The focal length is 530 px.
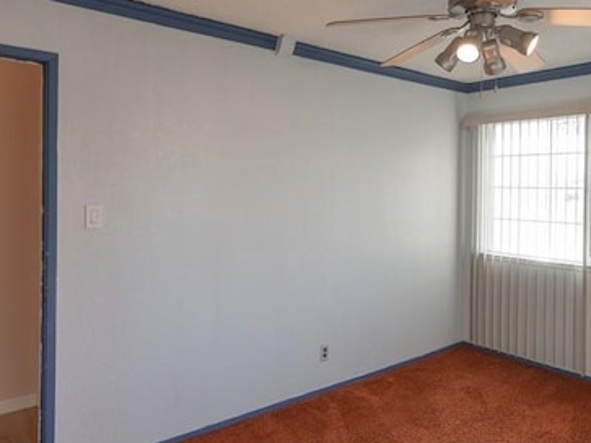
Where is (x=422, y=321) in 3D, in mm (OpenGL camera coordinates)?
(1045, -811, -4240)

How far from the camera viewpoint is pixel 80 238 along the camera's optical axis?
2665 mm

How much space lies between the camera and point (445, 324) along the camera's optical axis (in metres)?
4.42

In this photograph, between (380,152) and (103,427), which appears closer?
(103,427)

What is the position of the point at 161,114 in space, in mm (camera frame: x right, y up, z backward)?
(-696, 572, -2866)

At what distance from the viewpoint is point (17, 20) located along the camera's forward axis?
2.45 m

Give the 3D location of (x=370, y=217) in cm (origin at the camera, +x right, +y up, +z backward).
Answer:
(56, 3, -384)

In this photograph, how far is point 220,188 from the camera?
10.2 feet

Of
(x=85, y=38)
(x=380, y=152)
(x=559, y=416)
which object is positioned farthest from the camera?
(x=380, y=152)

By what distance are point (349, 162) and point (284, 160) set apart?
1.85ft

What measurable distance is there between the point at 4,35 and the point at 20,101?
1.15 metres

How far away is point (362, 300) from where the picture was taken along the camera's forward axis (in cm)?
383

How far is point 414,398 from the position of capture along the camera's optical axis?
351cm

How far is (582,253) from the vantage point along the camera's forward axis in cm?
366

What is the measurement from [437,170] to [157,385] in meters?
2.66

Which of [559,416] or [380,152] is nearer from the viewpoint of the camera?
[559,416]

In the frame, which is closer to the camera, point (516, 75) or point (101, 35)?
point (101, 35)

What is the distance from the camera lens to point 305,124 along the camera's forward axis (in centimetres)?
341

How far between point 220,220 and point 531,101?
260 cm

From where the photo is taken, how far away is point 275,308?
3.38 m

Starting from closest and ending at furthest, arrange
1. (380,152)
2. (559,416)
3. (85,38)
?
(85,38)
(559,416)
(380,152)

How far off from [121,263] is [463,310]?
299 cm

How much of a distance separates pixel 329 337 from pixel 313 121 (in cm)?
148
